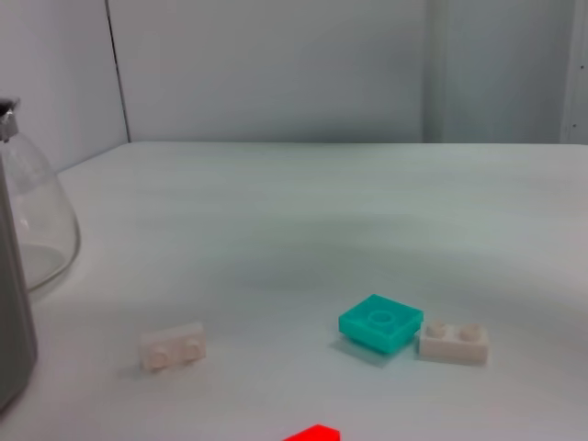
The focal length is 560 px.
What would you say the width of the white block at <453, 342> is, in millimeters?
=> 19 millimeters.
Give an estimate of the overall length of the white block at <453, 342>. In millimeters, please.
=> 32 millimeters.
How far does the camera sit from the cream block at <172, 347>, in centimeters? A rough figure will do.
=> 27 centimeters.
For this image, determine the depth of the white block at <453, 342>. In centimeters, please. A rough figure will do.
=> 27 centimeters.
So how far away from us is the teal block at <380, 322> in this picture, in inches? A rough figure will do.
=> 11 inches.
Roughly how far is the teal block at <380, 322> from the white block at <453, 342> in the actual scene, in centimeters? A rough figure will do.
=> 4 centimeters.
